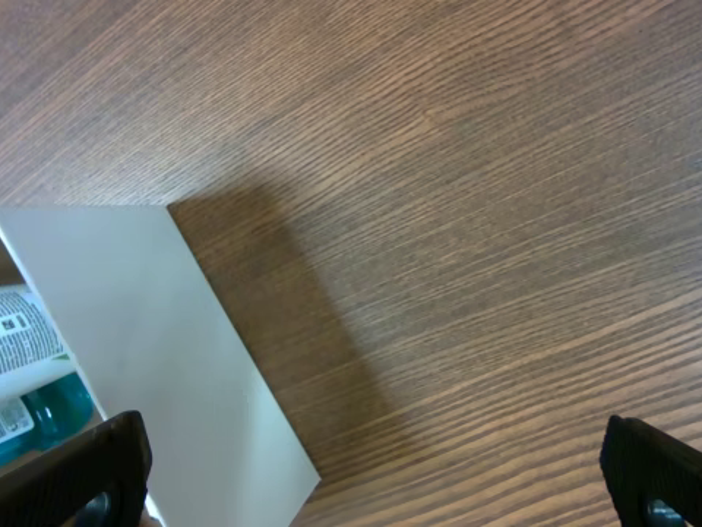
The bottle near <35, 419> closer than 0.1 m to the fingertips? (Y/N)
N
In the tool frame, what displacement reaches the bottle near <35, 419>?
left 0.204 m, down 0.124 m, forward 0.135 m
